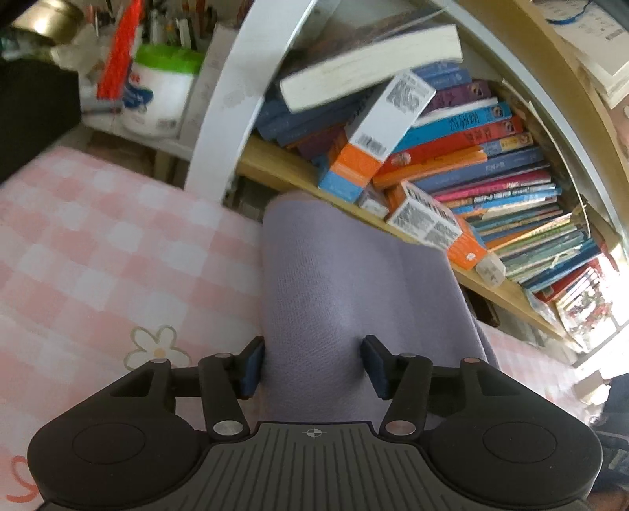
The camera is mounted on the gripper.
Q: Given the spot at pixel x=387, y=165 and the spot at pixel x=355, y=374, return the one farther from the camera.
A: My answer is the spot at pixel x=387, y=165.
Q: Guess how far the spot at pixel x=165, y=260 is from the lens.
A: 7.3 inches from the camera.
Q: Estimate how far the spot at pixel x=362, y=453 lies from the spot at pixel x=387, y=165 in the physical scene.
A: approx 12.2 inches
Q: Need depth of the spot at pixel x=366, y=101 from the camera.
A: The camera is 9.2 inches from the spot at pixel x=366, y=101.
Q: Does the spot at pixel x=362, y=453 appear deeper in the image than the spot at pixel x=67, y=326? Reply YES or NO.
A: NO.
Q: Between the spot at pixel x=165, y=260 and the spot at pixel x=241, y=447, how far is it?
A: About 6.5 inches apart.
Q: Report the point-to-point distance between the spot at pixel x=366, y=101 and the spot at pixel x=67, y=326.
A: About 11.3 inches apart.
Q: Estimate the camera's range to the spot at pixel x=241, y=447.
A: Its depth is about 2.1 inches.
